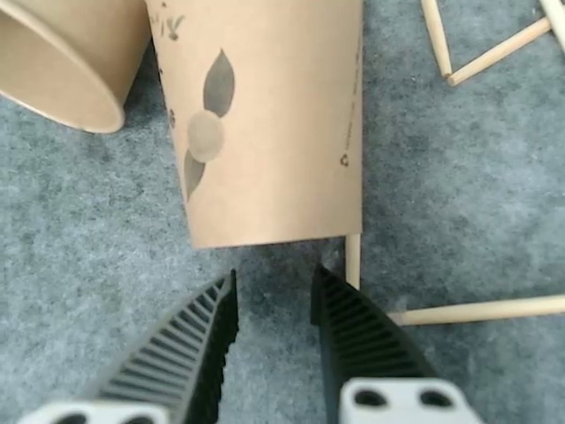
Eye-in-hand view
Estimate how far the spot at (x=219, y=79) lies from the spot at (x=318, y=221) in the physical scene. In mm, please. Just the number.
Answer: 38
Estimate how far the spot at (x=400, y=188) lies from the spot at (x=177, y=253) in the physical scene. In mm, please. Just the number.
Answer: 76
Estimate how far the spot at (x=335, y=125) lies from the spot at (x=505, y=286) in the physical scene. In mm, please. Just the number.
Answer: 76
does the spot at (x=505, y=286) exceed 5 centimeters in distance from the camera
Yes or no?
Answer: Yes
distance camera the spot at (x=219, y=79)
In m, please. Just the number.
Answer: 0.088
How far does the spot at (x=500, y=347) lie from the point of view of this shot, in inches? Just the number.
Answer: 4.7
